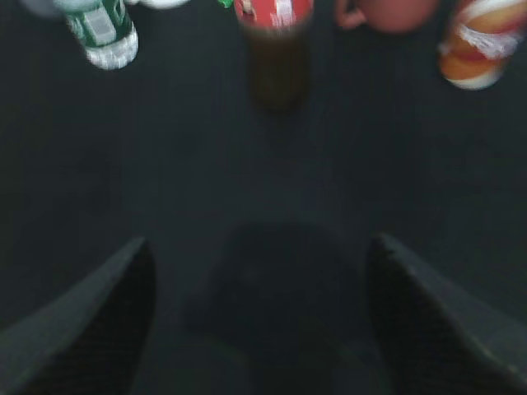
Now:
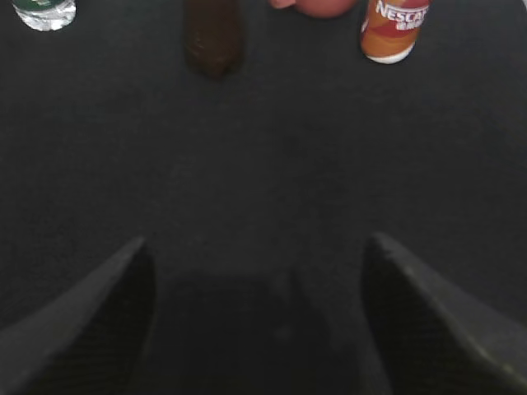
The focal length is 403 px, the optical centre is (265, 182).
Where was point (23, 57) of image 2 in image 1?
[93, 97]
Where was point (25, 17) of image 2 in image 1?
[91, 57]
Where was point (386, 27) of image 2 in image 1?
[468, 50]
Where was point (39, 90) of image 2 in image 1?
[111, 135]
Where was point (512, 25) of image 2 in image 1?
out of view
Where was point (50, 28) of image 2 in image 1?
[116, 67]
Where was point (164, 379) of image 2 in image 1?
out of view
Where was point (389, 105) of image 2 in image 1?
[471, 139]
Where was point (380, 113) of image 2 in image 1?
[462, 150]
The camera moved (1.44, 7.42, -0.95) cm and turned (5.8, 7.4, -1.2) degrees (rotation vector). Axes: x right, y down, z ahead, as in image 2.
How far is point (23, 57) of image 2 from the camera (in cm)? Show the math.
In image 1: (93, 97)
Lens distortion: small
With the camera's turn undone = (93, 97) rotated by (-5.8, -7.4, 1.2) degrees = (33, 130)
Parallax in y = 130 - 57 = 73 px
Pixels from centre = 130 - 182 = -52 px
Depth = (focal length * move down - pixels from centre * move ahead) / parallax = (403 * 7.42 - (-52) * (-0.95)) / 73 = (2990.26 - 49.4) / 73 = 2940.86 / 73 = 40.3 cm
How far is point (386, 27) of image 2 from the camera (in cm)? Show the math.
In image 1: (468, 50)
Lens distortion: small
With the camera's turn undone = (468, 50) rotated by (-5.8, -7.4, 1.2) degrees = (404, 103)
Parallax in y = 103 - 27 = 76 px
Pixels from centre = 103 - 182 = -79 px
Depth = (focal length * move down - pixels from centre * move ahead) / parallax = (403 * 7.42 - (-79) * (-0.95)) / 76 = (2990.26 - 75.05) / 76 = 2915.21 / 76 = 38.4 cm
